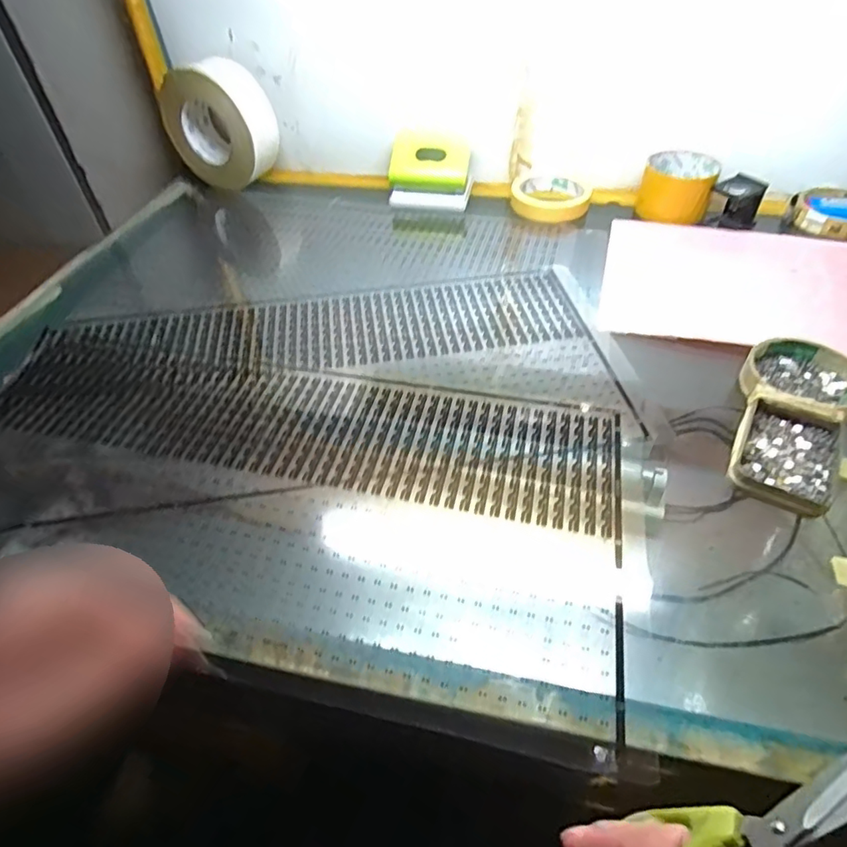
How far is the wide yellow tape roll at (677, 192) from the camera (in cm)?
62.2
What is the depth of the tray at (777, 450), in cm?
37.5
